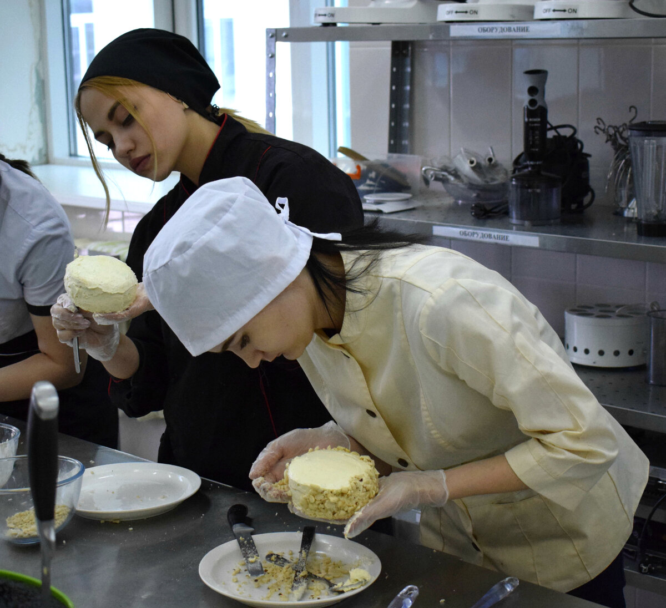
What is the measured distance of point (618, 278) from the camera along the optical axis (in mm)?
2324

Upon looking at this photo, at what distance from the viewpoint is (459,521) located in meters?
1.36

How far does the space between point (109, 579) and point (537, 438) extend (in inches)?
24.9

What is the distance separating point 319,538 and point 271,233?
0.48 metres

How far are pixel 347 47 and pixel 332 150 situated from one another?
1.44ft

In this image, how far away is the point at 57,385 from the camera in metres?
1.84

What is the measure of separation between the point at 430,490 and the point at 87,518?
1.92 ft

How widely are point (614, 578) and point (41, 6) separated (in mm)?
4086

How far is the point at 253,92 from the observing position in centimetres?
368

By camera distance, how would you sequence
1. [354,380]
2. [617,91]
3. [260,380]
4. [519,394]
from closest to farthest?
[519,394], [354,380], [260,380], [617,91]

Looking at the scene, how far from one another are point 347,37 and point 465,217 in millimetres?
636

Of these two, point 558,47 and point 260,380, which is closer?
point 260,380

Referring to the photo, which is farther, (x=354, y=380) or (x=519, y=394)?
(x=354, y=380)

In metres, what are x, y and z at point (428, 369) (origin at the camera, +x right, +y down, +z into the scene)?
(0.14, 0.10, 1.15)

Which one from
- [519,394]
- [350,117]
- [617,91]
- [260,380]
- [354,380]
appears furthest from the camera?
[350,117]

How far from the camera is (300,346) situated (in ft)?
3.84

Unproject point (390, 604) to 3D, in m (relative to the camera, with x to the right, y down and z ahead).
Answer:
(0.08, 0.39, 1.03)

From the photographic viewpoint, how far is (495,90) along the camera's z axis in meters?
2.51

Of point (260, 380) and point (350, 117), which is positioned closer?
point (260, 380)

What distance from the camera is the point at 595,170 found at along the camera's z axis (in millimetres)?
2375

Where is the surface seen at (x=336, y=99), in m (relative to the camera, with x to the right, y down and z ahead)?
(0.01, -0.92, 3.52)

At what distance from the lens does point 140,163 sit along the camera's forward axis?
1595mm

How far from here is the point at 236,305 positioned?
1084 millimetres
